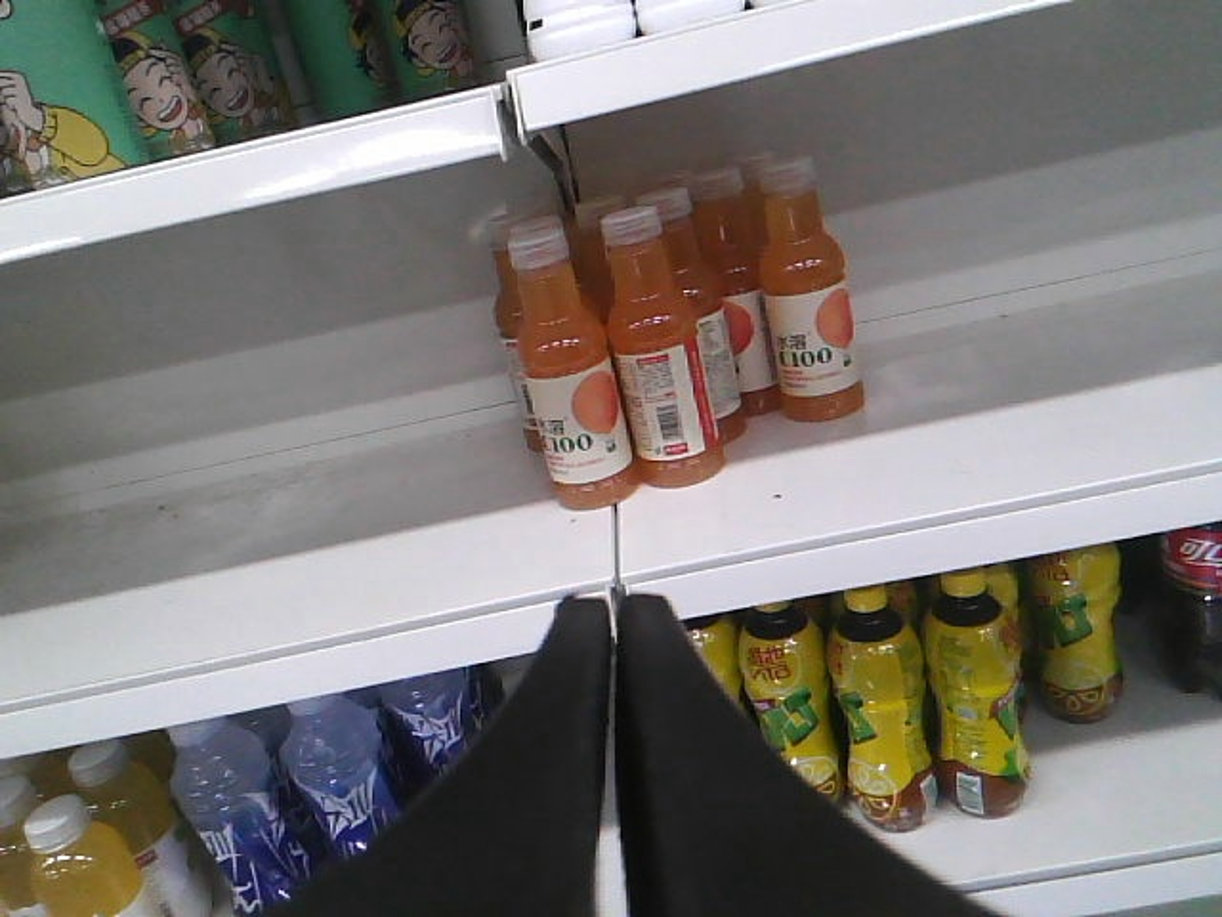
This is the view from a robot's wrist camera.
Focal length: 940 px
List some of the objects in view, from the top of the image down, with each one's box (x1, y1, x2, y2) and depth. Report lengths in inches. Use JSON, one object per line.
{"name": "green can", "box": [0, 0, 147, 193], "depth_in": 20.1}
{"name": "green can", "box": [97, 0, 216, 160], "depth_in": 22.7}
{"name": "green can", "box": [168, 0, 296, 145], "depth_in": 25.9}
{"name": "white shelf", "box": [508, 0, 1065, 136], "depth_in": 18.4}
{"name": "green can", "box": [284, 0, 397, 118], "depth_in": 28.7}
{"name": "green can", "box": [372, 0, 475, 101], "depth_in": 28.1}
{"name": "white shelf", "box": [0, 86, 506, 264], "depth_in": 18.7}
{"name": "orange juice bottle", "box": [760, 157, 865, 422], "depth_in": 27.5}
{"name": "orange juice bottle", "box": [691, 166, 781, 415], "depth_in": 28.6}
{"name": "orange drink bottle", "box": [638, 185, 747, 443], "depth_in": 26.9}
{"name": "orange drink bottle", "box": [575, 195, 624, 323], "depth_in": 26.3}
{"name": "orange juice bottle", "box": [601, 206, 726, 487], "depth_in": 25.4}
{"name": "orange drink bottle", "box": [489, 214, 542, 453], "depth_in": 28.8}
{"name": "orange juice bottle", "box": [508, 218, 638, 510], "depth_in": 25.3}
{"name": "white shelf", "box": [619, 252, 1222, 617], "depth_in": 25.6}
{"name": "white shelf", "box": [0, 409, 613, 757], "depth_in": 27.1}
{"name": "yellow bottle", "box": [739, 602, 844, 800], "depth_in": 27.7}
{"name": "yellow bottle", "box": [69, 739, 212, 917], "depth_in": 28.7}
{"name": "yellow bottle", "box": [25, 795, 162, 917], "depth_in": 26.7}

